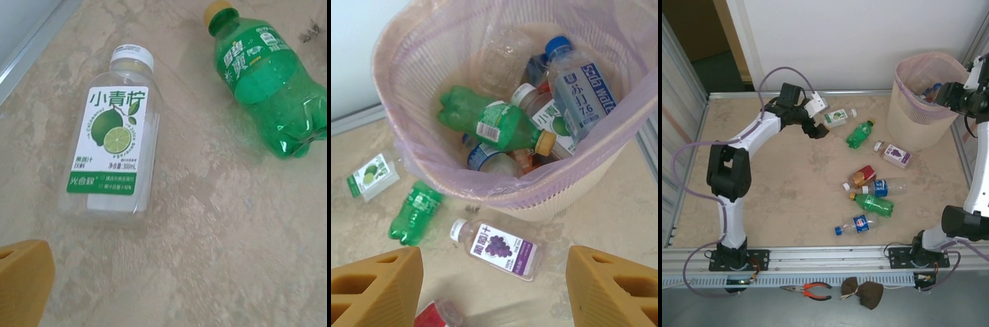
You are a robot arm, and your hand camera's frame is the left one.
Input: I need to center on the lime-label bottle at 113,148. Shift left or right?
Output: left
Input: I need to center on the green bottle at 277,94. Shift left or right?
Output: right
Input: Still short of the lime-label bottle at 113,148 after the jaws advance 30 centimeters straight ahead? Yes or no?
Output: no
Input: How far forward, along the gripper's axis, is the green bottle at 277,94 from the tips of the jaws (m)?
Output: approximately 0.148 meters
